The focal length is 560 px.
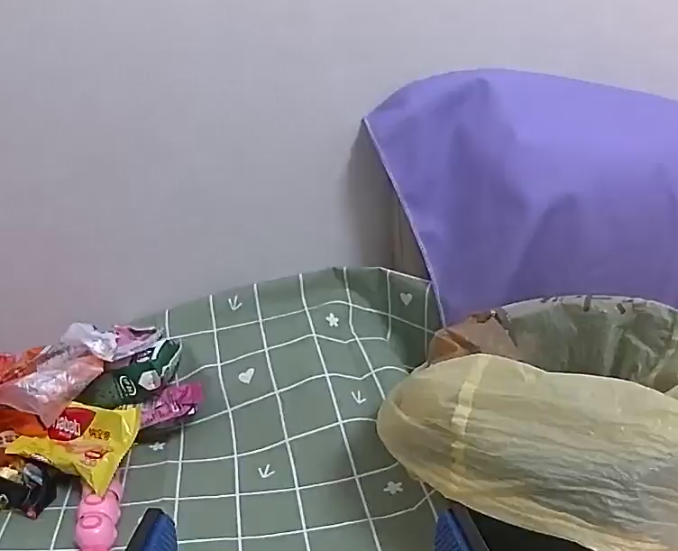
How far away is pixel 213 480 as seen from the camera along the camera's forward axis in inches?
16.53

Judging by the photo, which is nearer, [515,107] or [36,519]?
[36,519]

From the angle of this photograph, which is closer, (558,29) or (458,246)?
(458,246)

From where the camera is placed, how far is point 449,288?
0.51 m

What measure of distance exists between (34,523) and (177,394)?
172mm

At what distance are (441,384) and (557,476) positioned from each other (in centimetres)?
8.6

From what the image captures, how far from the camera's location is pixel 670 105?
0.56 m

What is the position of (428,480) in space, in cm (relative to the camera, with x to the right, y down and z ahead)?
(5.3, 11.6, 30.3)

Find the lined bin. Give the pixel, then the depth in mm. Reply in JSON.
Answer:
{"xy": [563, 444], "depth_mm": 258}

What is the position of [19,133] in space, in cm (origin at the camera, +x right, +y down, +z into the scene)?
(-32.0, -16.0, 49.5)

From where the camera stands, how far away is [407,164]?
0.53 metres

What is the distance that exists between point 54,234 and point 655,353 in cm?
56.7

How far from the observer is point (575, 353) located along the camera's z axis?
411 millimetres

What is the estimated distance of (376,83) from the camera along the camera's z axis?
0.55m

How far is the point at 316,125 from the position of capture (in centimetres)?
55.6

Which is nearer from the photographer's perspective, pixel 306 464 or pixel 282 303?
pixel 306 464

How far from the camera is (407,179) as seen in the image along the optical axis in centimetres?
53.0

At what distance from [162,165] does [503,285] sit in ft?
1.14
